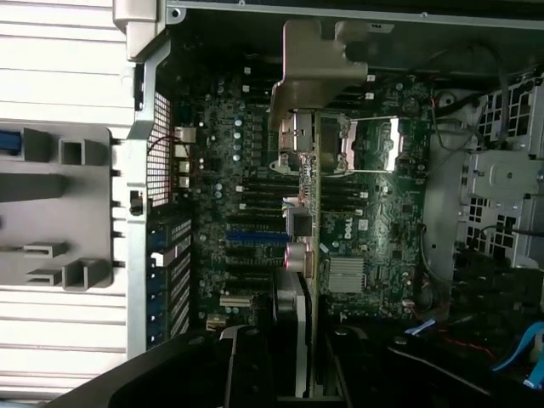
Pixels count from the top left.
The spot at pixel (207, 138) has a depth from the camera of 402mm.
Between the spot at pixel (134, 314) and the spot at pixel (303, 65), the nearer to the camera turns out to be the spot at pixel (303, 65).
The distance from the camera to the spot at pixel (86, 256) is 433mm.
Judging by eye, the spot at pixel (192, 155) is 397mm from the camera.
The spot at pixel (96, 235) lies at roughly 431mm from the camera.
Seen from the camera, the spot at pixel (337, 193) lies at a depth of 410mm.
From the spot at pixel (207, 138) to the spot at pixel (337, 193) it is 171mm.
